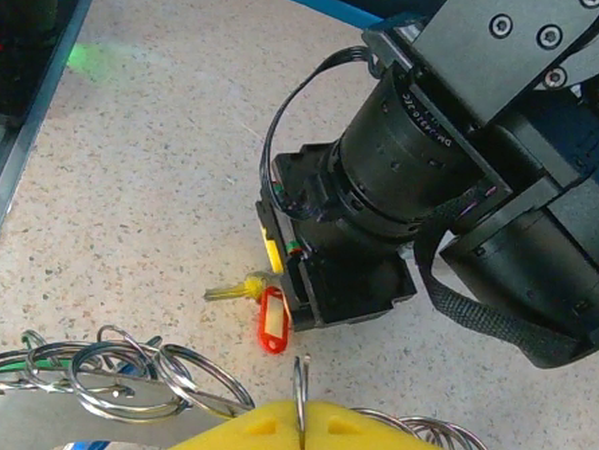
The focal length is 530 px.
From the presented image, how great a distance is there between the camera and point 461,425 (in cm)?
36.5

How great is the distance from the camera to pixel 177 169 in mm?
397

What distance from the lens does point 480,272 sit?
0.19m

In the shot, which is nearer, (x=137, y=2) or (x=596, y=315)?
(x=596, y=315)

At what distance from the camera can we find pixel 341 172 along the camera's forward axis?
22.7 cm

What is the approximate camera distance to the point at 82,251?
0.32 m

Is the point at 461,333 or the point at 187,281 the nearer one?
the point at 187,281

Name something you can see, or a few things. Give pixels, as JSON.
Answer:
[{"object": "thin wire ring", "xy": [301, 382]}]

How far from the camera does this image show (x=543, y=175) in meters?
0.17

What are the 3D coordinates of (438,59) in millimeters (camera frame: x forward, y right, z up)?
(154, 41, 48)

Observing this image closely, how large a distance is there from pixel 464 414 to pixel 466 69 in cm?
29.3

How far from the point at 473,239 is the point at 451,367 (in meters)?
0.24

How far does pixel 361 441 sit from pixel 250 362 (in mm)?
259

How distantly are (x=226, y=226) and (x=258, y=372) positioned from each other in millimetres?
112

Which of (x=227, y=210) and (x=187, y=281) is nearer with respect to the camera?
(x=187, y=281)

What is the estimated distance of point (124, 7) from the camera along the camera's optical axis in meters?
0.49

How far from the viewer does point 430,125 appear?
0.18 metres

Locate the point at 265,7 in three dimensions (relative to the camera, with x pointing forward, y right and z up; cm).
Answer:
(61.1, -4.0, 25.2)
